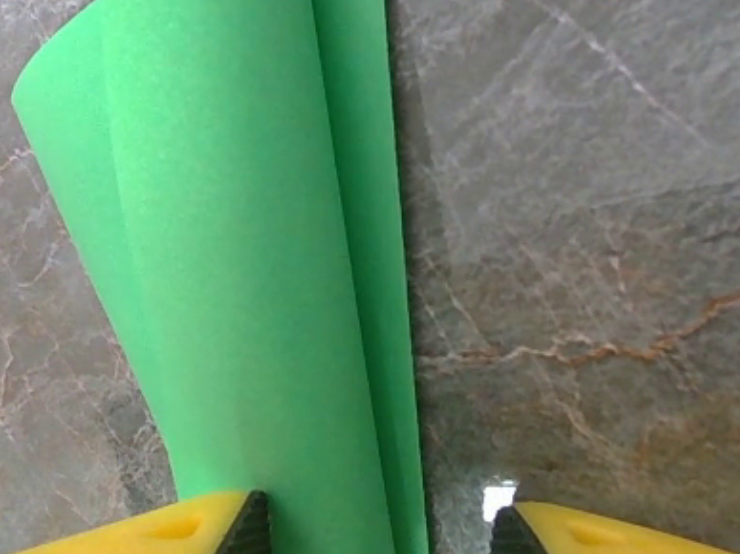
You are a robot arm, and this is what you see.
Query: Checking: how far is the point at 18,329 from my camera right now? Tell me briefly.
Result: Depth: 14.9 centimeters.
Query: Distance from the point at 163,514 to the point at 733,329? Tell me briefly.
Result: approx 6.2 centimeters
Query: How much distance separates the camera from the point at 230,379? Tell me briefly.
Result: Estimated at 8.5 centimeters.
Query: Can you tell how far the point at 249,402 is from the camera? Tell me briefly.
Result: Roughly 8.5 centimeters.
Query: How far does the point at 444,331 lie from the point of view of this shot? Answer in a sentence.
Result: That's 8.9 centimeters.
Query: Taking depth into account, what's the distance between the point at 381,58 and the point at 230,379? Tell me briefly.
Result: Somewhere around 3.9 centimeters.
Query: How far off is the point at 733,329 from whoever took this picture? Answer in a sentence.
Result: It's roughly 7.0 centimeters from the lens.
